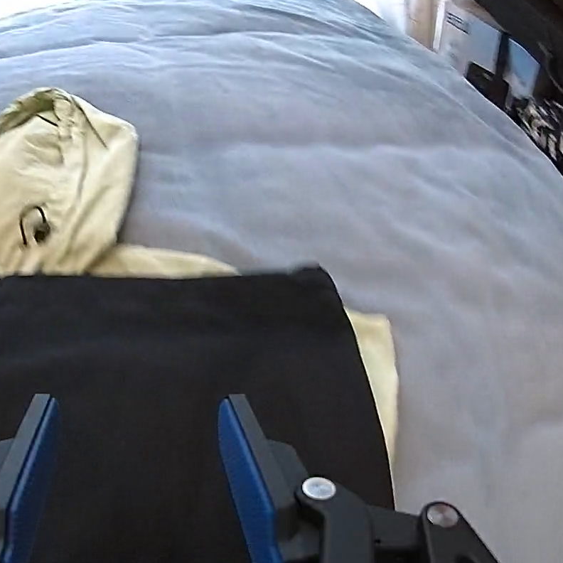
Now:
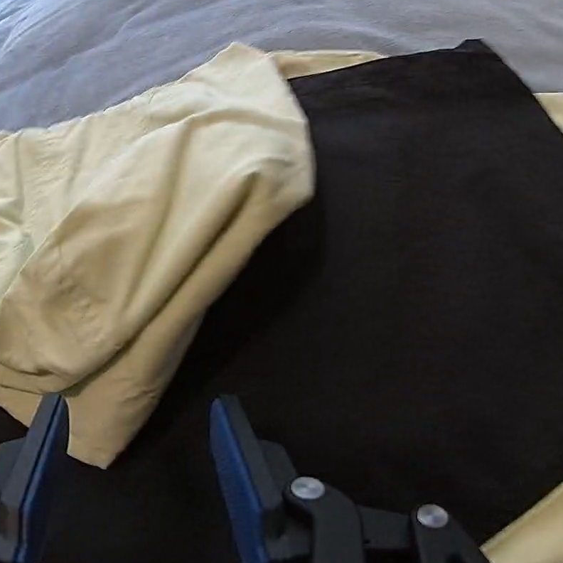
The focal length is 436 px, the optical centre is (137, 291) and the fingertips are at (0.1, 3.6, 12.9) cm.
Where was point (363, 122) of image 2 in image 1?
[187, 340]
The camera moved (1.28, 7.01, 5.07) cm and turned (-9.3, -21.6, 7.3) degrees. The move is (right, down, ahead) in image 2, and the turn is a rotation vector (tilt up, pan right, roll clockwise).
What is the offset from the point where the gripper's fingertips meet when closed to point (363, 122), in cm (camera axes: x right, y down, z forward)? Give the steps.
Same point in image 1: (187, 340)
Lens distortion: too large to triangulate
Depth by eye ≈ 20.5 cm
Right of the camera ≈ 12.5 cm
Down from the camera ≈ -9.4 cm
Offset = (right, down, depth) − fingertips = (12.5, -9.4, 20.5) − (0.1, 3.6, 12.9) = (12.4, -13.0, 7.6) cm
Between the fingers? no
